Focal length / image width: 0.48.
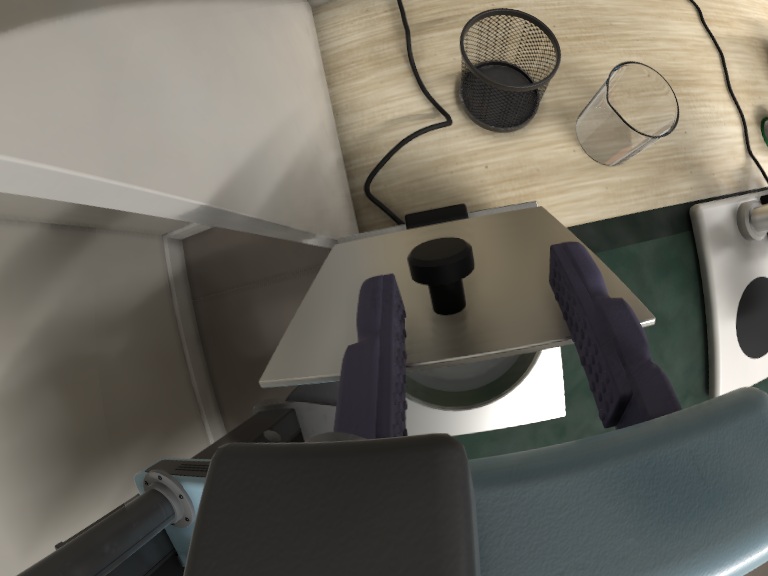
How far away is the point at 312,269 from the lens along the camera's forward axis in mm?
1163

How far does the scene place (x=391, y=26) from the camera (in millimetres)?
346

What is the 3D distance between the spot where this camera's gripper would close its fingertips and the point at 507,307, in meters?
0.04

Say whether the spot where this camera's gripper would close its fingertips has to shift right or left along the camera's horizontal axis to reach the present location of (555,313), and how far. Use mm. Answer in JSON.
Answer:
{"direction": "right", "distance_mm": 49}

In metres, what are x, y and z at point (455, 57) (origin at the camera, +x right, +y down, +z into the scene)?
(0.076, -0.246, 0.335)

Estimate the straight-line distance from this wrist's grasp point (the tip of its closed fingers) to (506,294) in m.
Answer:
0.04

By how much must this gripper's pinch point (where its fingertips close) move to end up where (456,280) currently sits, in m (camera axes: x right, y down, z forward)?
(0.017, -0.003, -0.005)

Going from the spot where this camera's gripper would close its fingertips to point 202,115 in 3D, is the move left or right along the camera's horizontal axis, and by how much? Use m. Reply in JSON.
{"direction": "left", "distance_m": 0.079}

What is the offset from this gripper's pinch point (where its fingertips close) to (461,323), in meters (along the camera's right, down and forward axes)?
(0.020, 0.011, -0.001)

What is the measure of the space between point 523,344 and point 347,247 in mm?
136

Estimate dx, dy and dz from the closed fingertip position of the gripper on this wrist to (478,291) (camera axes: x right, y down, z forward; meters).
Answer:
(0.029, 0.000, 0.015)

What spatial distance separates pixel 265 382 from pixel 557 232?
144 mm

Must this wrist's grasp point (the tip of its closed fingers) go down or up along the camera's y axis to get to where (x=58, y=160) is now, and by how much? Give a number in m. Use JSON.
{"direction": "up", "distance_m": 0.031}

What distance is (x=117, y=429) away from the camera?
0.79 meters

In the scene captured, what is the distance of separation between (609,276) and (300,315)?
0.12m

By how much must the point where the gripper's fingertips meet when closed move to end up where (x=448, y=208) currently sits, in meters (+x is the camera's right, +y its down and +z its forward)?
(0.034, -0.050, 0.105)

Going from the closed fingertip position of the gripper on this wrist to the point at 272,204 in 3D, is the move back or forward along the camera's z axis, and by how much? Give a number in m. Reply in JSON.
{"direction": "forward", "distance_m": 0.061}

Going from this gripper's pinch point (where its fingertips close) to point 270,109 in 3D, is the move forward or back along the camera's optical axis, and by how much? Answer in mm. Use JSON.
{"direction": "forward", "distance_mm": 78}

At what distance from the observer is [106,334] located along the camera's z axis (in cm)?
84.4

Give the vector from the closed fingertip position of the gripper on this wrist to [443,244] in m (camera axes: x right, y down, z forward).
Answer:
(0.014, -0.015, 0.003)
